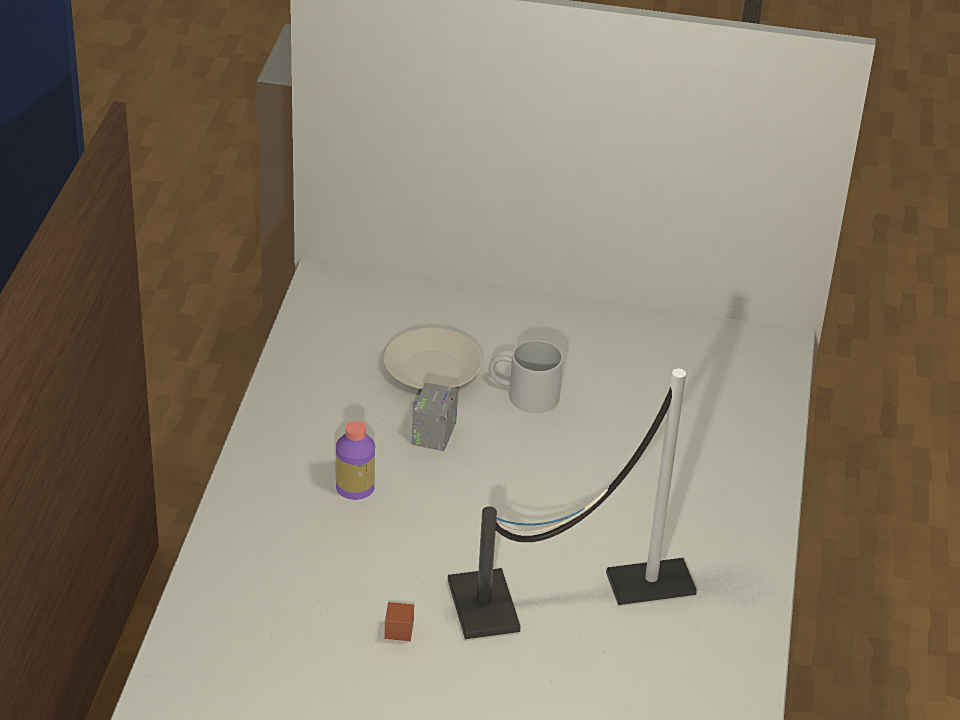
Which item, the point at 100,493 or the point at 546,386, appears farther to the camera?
the point at 100,493

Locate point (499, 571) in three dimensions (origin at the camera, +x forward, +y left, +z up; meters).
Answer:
(3.011, -0.028, -0.306)

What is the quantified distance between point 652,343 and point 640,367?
6.8 cm

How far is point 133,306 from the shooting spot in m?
3.712

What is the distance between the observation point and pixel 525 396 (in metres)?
3.292

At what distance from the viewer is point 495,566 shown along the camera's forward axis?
3039 mm

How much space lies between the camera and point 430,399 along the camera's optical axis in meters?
3.215

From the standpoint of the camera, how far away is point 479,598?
2.954m

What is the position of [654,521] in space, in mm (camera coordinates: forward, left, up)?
(2937, -246, -228)

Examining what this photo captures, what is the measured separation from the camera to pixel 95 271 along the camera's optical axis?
345.5 cm

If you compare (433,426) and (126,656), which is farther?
(126,656)

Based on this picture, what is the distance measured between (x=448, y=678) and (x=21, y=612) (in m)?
0.828

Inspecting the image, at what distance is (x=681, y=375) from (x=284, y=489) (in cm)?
70.2

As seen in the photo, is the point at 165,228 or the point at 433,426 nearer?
the point at 433,426

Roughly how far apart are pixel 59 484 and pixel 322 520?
56.5cm

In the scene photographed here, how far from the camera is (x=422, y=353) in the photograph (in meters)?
3.407

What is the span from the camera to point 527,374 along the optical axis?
10.705 ft
